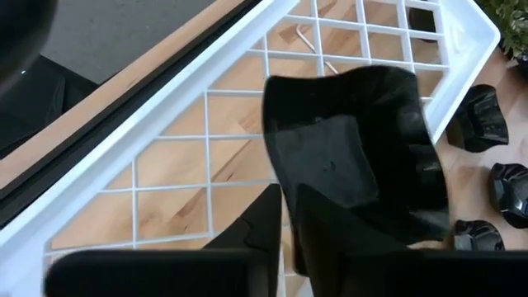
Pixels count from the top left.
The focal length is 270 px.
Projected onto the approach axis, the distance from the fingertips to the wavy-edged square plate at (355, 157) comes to 13 mm.
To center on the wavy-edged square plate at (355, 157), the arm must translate right.
